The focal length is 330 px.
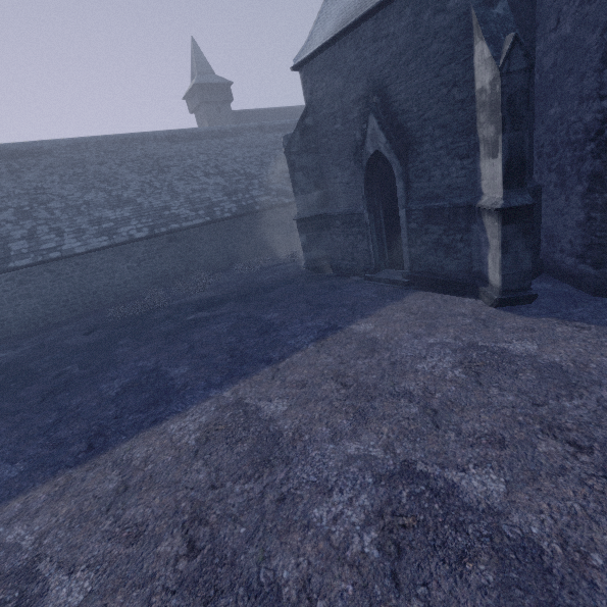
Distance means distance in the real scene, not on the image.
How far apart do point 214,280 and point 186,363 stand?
8556 mm

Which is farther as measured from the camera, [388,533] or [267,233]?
[267,233]

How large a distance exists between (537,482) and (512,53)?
7.14 m

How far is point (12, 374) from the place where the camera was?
1013 centimetres

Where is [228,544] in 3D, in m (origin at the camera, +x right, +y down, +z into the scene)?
(-0.85, 2.71, 3.74)

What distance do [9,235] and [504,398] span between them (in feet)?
64.9

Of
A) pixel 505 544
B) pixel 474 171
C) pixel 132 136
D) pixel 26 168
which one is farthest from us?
pixel 132 136

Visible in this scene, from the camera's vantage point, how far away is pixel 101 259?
16.0m

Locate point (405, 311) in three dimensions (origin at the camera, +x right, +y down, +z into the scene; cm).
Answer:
(269, 20, 860)

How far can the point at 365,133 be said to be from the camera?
388 inches

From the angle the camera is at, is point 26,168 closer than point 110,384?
No

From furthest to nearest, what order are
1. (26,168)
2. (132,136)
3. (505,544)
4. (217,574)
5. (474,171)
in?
(132,136)
(26,168)
(474,171)
(217,574)
(505,544)

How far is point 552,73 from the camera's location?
7.41m

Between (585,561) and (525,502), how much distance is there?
0.61 meters

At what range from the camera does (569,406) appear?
4560mm

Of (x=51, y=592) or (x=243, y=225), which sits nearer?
(x=51, y=592)

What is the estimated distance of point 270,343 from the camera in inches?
334

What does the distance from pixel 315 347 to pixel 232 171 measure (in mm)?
17503

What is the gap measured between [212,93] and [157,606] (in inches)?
1567

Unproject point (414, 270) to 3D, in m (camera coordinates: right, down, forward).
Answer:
(3.48, -1.03, 10.17)

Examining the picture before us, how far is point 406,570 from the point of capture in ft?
10.3

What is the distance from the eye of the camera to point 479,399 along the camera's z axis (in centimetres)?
505

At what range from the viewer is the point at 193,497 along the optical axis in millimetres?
4444
